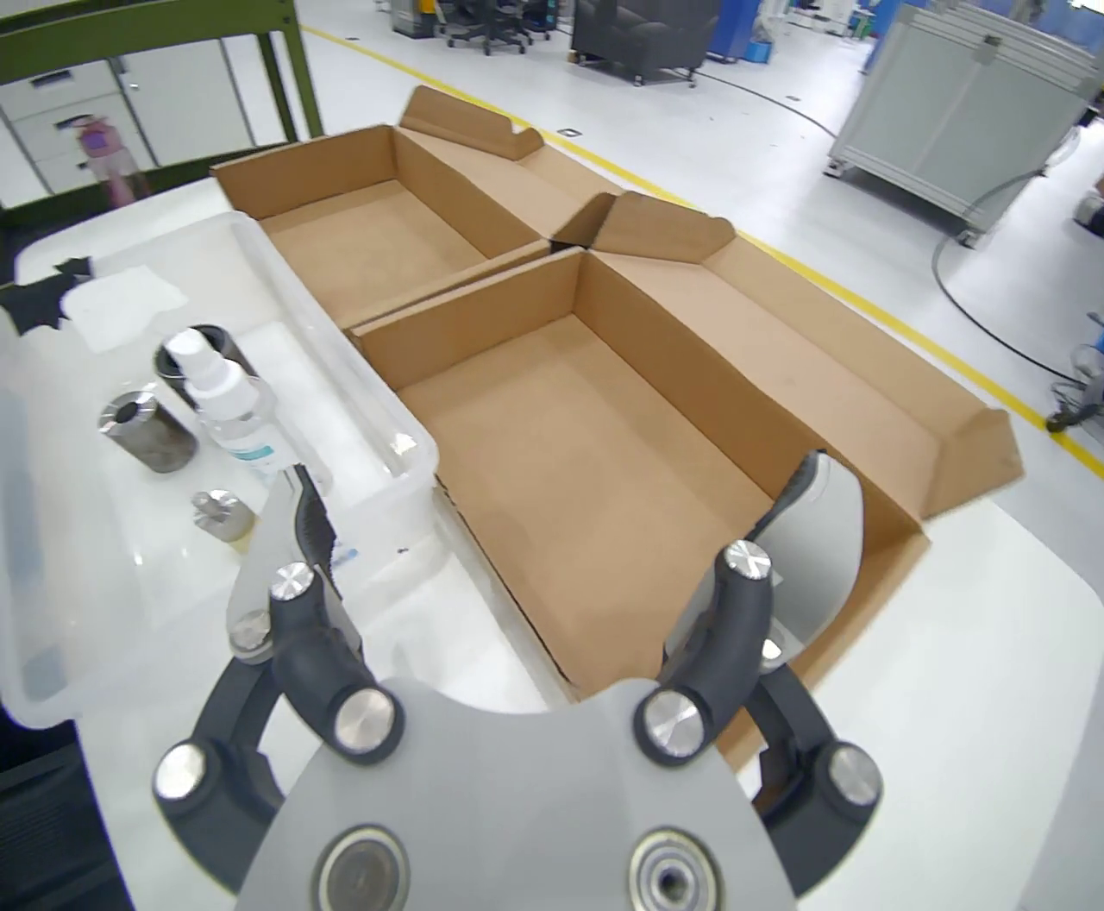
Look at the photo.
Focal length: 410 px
Looking through the camera, the white cap is about 0.20 m away.
The camera sees the box seen at (618,403) at a depth of 0.36 m.
Measured end to end, the white cap is approximately 0.05 m.
The white cap has a width of 0.03 m.
